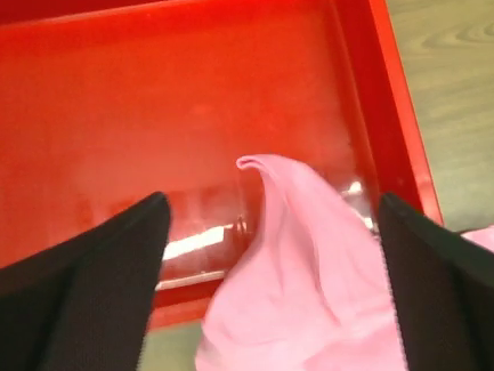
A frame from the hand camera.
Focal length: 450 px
**How far is the cloth seen at x=301, y=335 from the end effector fingertips, in millimetres? Digits only.**
196

**To grab the red tray seen at x=106, y=72, do I steer left or right?**
left

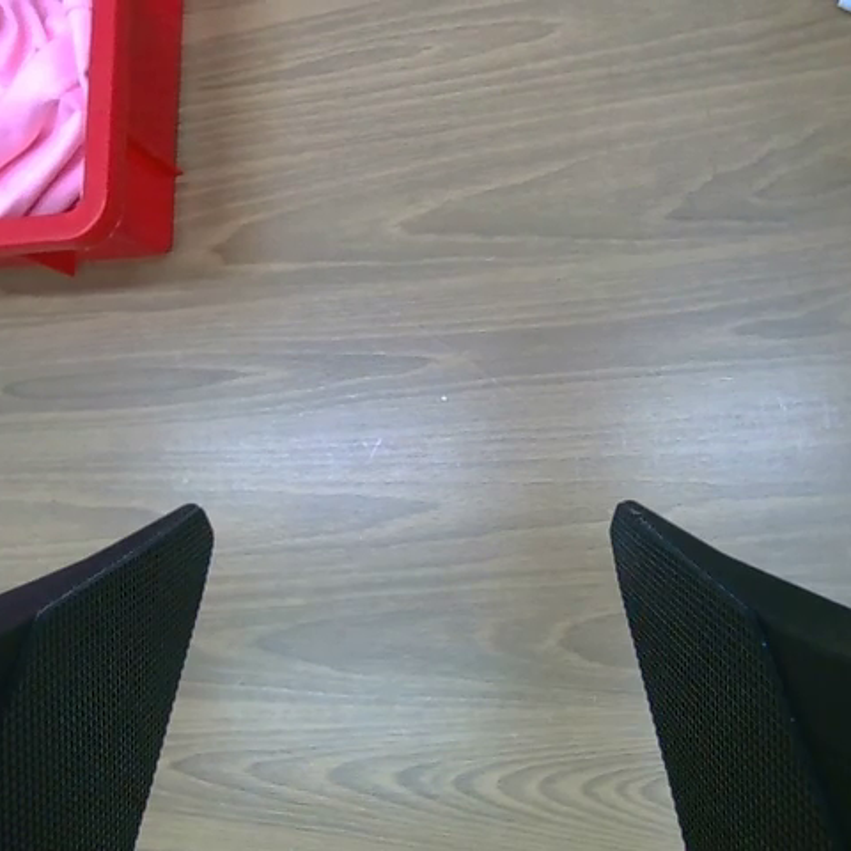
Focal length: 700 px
**How far is the red tray seen at x=119, y=217 from the end effector fingertips, in millimetres? Digits only.**
250

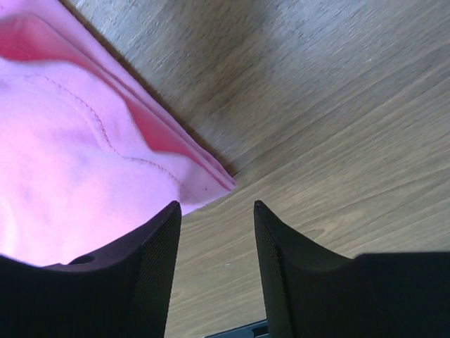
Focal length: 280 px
**How far is the pink cloth seen at x=95, y=158 from the end effector fingertips, in millimetres? Digits only.**
67

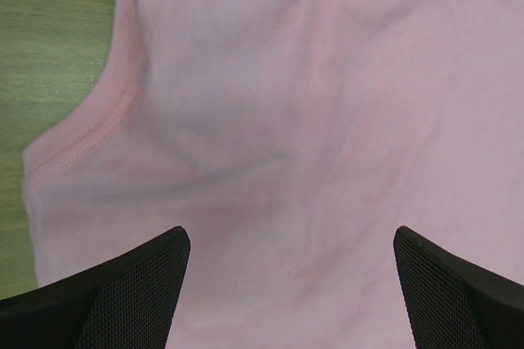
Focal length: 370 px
**How far is the pink cloth seen at x=290, y=109 from the end effector fingertips, in millimetres? Digits only.**
109

